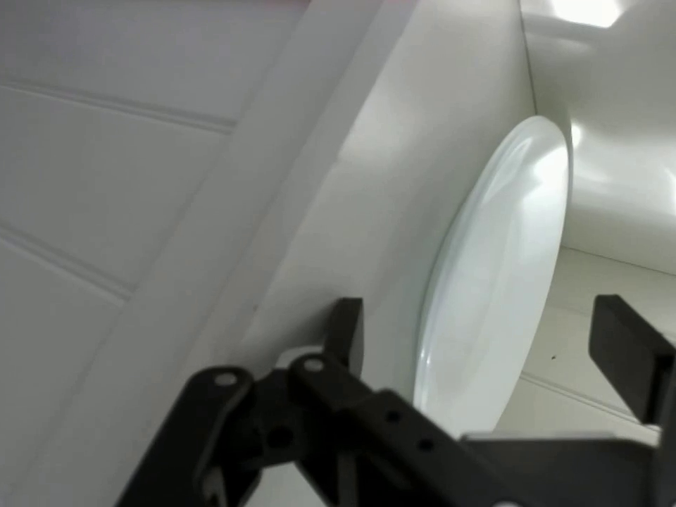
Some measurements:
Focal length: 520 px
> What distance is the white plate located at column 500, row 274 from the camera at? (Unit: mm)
approximately 254 millimeters
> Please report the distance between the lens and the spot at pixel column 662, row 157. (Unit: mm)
approximately 251 millimeters
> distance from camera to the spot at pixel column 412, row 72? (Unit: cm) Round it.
approximately 16 centimeters
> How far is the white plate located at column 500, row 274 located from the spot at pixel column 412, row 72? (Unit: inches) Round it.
approximately 5 inches
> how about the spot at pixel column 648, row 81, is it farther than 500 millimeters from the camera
no
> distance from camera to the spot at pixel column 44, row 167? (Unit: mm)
approximately 226 millimeters
